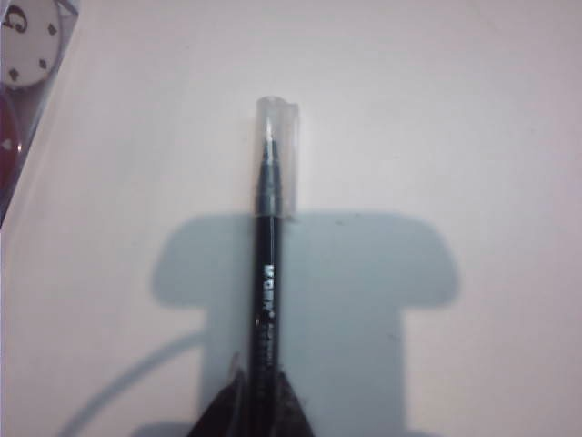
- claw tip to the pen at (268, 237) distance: 37 millimeters
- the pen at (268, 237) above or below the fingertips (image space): above
